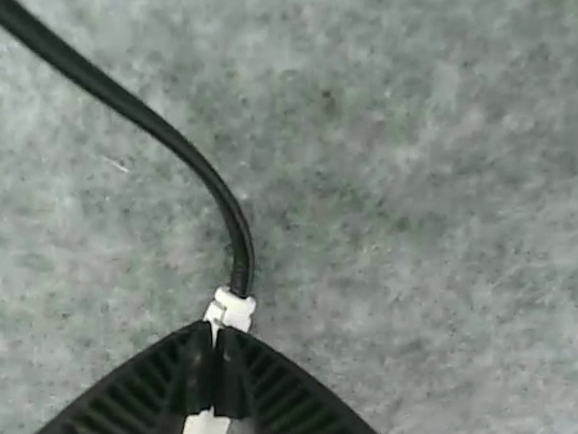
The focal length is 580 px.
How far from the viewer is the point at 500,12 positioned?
0.110 metres

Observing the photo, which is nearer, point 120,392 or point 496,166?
point 120,392

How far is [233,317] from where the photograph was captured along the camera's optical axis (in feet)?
0.416

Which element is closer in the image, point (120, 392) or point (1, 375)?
point (120, 392)

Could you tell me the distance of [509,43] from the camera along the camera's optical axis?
11.2 cm

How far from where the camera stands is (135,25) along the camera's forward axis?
0.349 feet

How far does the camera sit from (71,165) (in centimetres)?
11.5

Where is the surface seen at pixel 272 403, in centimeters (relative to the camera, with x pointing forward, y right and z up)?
(10.1, -0.3, -3.3)

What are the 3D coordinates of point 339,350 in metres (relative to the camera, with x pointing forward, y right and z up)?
(0.133, 0.012, -0.031)

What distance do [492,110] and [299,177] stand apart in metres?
0.039

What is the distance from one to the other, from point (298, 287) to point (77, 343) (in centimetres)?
5.2

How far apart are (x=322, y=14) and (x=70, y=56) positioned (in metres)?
0.047

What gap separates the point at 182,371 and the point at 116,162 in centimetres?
4.3

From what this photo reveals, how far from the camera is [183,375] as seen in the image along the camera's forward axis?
0.352ft

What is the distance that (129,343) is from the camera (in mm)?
129

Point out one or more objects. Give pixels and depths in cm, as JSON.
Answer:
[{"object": "white held plug", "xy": [231, 311], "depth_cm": 12.6}]

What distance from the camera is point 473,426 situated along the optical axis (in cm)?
14.3
